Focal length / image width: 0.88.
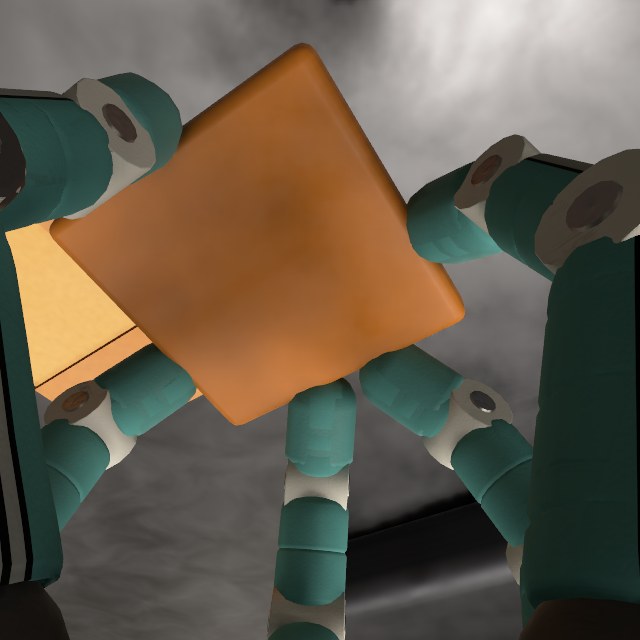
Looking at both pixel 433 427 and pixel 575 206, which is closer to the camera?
pixel 575 206

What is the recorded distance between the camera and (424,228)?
0.114 m

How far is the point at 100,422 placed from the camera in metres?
0.132

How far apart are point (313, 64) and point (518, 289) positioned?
0.214m

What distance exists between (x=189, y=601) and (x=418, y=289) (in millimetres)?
527

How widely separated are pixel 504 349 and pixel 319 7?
0.657 feet

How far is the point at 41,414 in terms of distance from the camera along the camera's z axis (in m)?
0.363

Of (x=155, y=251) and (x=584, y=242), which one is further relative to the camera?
(x=155, y=251)

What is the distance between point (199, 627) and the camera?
23.28 inches

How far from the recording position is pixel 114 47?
0.215 meters

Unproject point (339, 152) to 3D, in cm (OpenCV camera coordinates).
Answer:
(0.4, -3.3, 11.1)

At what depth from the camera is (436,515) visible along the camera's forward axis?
0.424 meters

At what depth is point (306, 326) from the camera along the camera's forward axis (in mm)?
134

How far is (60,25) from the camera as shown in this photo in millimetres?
211

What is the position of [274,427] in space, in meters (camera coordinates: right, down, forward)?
(-0.030, 0.070, 0.367)

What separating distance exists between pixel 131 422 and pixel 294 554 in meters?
0.051

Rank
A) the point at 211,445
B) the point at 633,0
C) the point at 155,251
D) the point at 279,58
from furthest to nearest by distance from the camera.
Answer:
the point at 211,445 → the point at 633,0 → the point at 155,251 → the point at 279,58

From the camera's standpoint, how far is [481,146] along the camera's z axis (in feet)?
0.783

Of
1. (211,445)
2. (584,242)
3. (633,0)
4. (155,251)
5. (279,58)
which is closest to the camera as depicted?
(584,242)

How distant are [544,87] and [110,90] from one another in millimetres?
187

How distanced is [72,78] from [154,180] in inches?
5.58

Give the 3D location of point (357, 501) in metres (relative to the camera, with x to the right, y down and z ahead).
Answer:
(0.028, 0.136, 0.424)
